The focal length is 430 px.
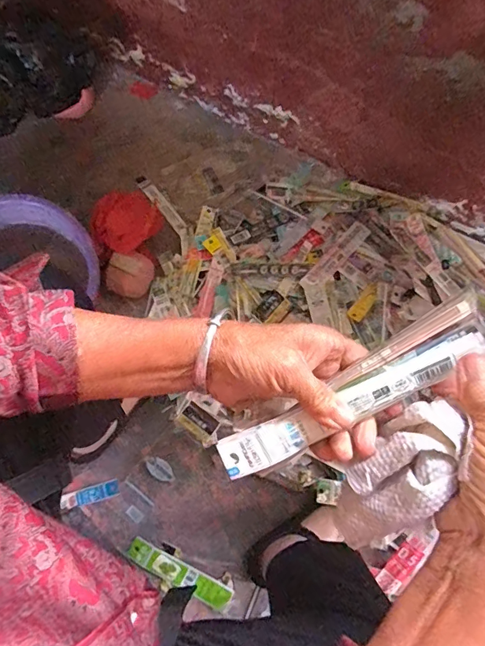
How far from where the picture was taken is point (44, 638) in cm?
19.7

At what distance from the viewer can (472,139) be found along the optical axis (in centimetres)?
64.1

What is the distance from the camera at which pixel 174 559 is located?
0.677 m

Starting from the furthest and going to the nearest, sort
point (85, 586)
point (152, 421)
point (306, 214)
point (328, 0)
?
point (306, 214), point (152, 421), point (328, 0), point (85, 586)

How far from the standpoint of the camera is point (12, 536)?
232mm

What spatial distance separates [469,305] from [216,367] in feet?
0.521

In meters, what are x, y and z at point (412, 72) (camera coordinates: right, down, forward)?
(0.239, -0.352, 0.599)

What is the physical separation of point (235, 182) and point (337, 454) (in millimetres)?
686

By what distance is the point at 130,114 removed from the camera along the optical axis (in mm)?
885

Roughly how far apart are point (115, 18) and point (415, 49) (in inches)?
22.47

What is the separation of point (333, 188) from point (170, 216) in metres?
0.320

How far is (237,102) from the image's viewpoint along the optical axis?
81.4 cm

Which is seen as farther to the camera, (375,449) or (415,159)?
(415,159)

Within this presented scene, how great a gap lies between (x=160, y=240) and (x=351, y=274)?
0.356 meters

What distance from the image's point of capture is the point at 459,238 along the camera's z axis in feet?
2.696

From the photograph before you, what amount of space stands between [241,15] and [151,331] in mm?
620

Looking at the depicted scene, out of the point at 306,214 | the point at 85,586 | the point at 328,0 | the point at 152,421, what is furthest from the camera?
the point at 306,214

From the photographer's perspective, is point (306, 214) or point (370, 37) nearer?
point (370, 37)

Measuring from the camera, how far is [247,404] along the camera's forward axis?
29.4 cm

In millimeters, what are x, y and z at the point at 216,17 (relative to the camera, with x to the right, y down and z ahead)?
(-43, -495, 691)

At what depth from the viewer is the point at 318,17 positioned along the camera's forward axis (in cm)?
59.7

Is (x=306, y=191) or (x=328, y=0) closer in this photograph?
(x=328, y=0)

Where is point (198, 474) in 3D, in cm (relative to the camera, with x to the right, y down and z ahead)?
(-7.4, 25.4, 71.2)
